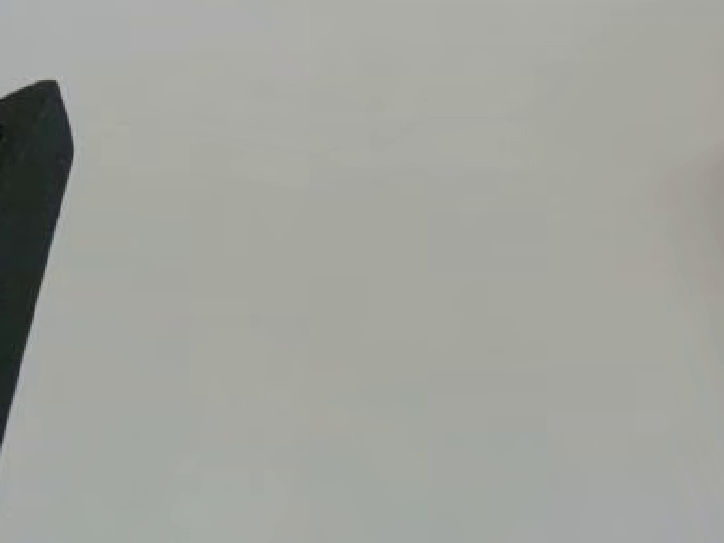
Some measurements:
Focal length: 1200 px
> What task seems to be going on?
No clear task can be seen, as the view is mostly a plain, pale grey surface.
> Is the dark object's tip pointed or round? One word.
Pointed
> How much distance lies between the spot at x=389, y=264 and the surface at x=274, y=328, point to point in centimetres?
5.6
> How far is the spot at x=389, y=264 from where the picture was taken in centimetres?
49.9
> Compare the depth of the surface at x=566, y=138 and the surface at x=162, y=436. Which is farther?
surface at x=566, y=138
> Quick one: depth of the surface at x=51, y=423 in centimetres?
45.5
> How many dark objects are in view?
There is one dark object, at the left edge.
